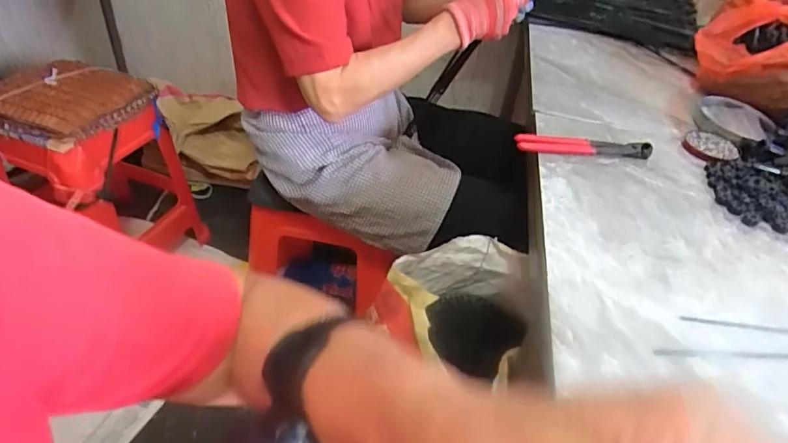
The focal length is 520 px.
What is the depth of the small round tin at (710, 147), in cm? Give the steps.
Edges: (682, 138), (739, 157)
Actual size ≈ 9.4 cm
Apparent size = √((739 - 682)² + (157 - 138)²) = 60 px
Distance from the camera = focal length × actual size / apparent size = 520 × 9.4 / 60 = 81.5 cm
